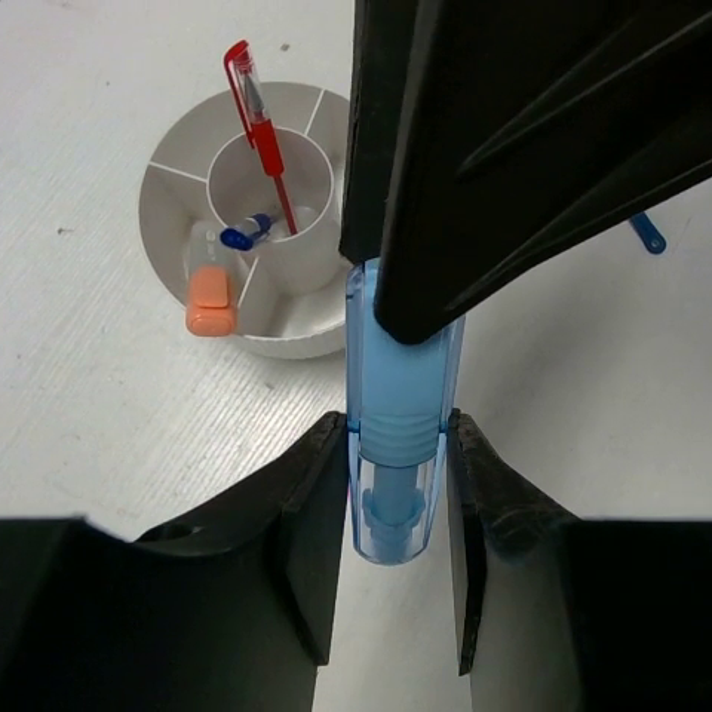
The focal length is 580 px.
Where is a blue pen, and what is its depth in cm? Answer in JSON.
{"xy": [402, 386], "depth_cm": 13.1}
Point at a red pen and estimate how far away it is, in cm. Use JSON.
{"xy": [241, 67], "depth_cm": 25.7}
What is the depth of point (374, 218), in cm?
13.2
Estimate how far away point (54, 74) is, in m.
0.413
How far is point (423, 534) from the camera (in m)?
0.159
